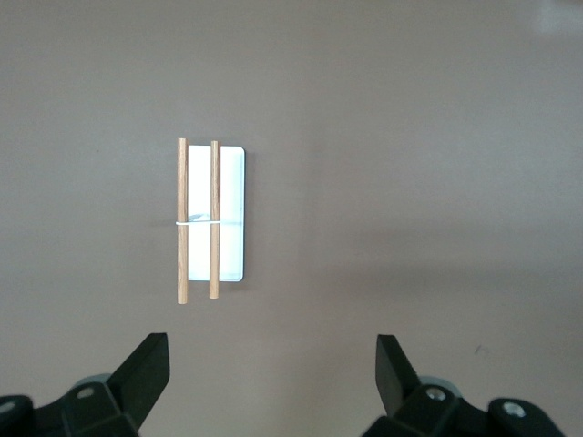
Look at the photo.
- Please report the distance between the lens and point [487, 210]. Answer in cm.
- 63.8 cm
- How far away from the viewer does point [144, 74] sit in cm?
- 61.2 cm
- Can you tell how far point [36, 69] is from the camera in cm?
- 60.9 cm
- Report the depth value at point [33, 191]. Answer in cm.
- 62.8 cm
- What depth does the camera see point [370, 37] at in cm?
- 61.0 cm
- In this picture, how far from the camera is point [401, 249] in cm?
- 64.3 cm
